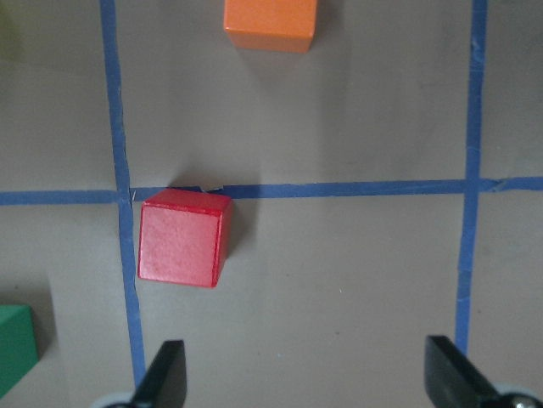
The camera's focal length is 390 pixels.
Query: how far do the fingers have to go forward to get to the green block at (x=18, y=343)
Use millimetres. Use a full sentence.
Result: The axial distance from the jaws to the green block at (x=18, y=343) is 115 millimetres.
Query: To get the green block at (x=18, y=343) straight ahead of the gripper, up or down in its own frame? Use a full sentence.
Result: For pointing at the green block at (x=18, y=343), the required vertical shift in the tool frame is down.
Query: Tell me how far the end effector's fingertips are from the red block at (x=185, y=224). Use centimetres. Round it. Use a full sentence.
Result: The straight-line distance between the gripper tips and the red block at (x=185, y=224) is 11 centimetres.
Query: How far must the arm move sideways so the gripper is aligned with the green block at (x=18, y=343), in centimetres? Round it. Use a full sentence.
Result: With respect to the gripper tips, the lateral displacement of the green block at (x=18, y=343) is 20 centimetres left.
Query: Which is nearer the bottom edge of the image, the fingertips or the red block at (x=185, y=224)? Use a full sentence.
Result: The fingertips are closer to the bottom edge than the red block at (x=185, y=224).
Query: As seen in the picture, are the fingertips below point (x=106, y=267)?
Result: Yes.
